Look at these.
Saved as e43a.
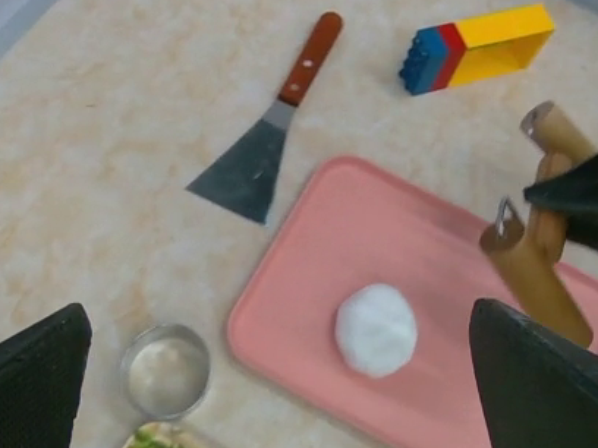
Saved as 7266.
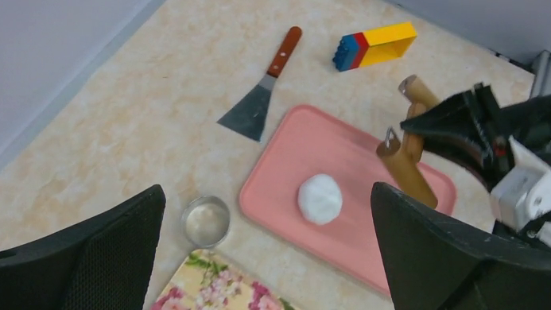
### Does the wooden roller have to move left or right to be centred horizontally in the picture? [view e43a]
left

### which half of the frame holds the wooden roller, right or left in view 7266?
right

